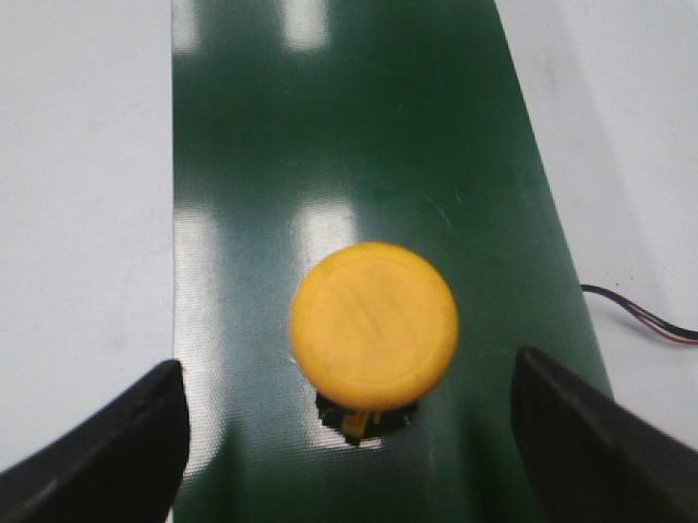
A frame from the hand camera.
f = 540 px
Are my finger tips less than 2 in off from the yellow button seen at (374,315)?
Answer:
yes
